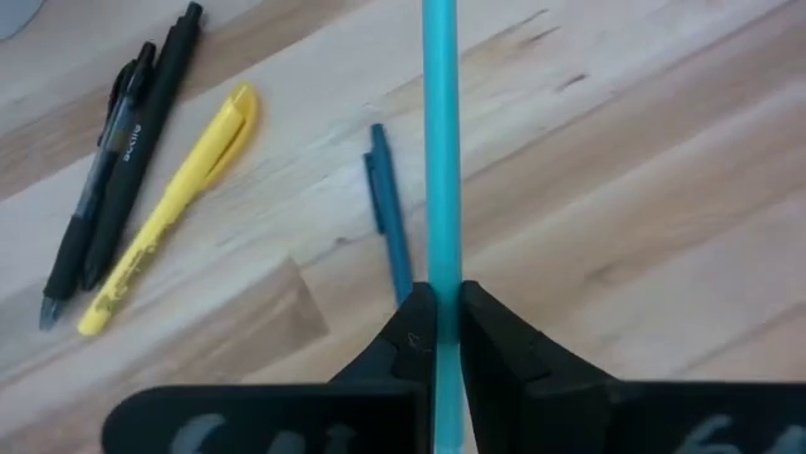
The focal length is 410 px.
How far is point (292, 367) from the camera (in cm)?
18.8
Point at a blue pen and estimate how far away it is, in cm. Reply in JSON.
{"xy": [379, 163], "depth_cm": 18.9}
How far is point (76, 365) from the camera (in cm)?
19.2
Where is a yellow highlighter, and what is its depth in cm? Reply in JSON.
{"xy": [224, 138], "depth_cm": 18.9}
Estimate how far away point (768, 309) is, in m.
0.180
